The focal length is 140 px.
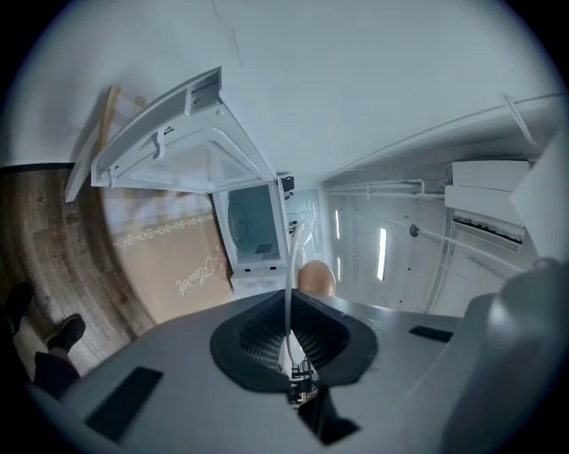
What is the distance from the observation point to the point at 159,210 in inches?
9.29

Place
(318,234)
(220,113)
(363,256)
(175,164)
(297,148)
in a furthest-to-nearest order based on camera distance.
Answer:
(318,234)
(363,256)
(297,148)
(175,164)
(220,113)

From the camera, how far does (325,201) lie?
5762 millimetres

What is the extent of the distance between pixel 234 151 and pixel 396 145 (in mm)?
1585

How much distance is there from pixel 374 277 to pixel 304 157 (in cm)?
465.4

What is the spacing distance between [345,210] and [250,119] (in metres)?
5.567

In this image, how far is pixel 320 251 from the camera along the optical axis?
20.790 feet

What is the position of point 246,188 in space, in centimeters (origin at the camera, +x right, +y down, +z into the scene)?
(-13.9, -14.1, 47.3)

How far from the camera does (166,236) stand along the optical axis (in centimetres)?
25.0

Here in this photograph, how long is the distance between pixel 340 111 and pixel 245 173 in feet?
2.053

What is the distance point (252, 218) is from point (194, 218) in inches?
7.80

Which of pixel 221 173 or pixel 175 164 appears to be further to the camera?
pixel 221 173

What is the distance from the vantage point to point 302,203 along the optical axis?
5.909 metres

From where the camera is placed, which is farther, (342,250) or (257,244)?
(342,250)

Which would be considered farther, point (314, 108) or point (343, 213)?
point (343, 213)

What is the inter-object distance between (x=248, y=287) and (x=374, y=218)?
4486mm

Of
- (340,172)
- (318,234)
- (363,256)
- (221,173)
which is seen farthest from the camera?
(318,234)

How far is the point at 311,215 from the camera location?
5983mm

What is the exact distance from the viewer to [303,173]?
2523 mm

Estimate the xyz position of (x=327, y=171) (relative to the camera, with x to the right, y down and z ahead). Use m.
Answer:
(0.888, -1.163, 2.628)

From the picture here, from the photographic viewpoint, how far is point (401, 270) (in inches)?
104.39

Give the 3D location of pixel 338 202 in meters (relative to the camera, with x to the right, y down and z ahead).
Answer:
(2.413, -1.078, 5.715)

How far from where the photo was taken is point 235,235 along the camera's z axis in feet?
1.665
